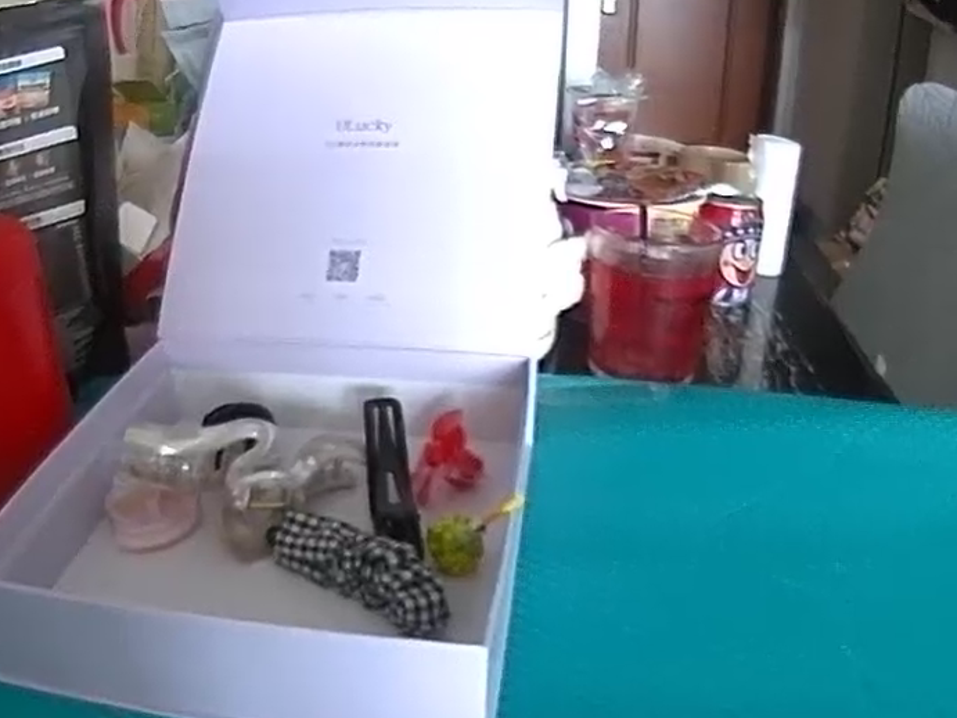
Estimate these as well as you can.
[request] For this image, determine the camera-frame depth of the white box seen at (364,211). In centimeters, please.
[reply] about 45.9 cm
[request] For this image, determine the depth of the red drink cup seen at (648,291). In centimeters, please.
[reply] about 50.7 cm
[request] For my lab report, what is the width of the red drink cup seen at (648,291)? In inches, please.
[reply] about 3.1 in
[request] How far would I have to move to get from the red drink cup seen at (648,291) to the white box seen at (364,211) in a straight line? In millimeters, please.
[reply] about 177 mm
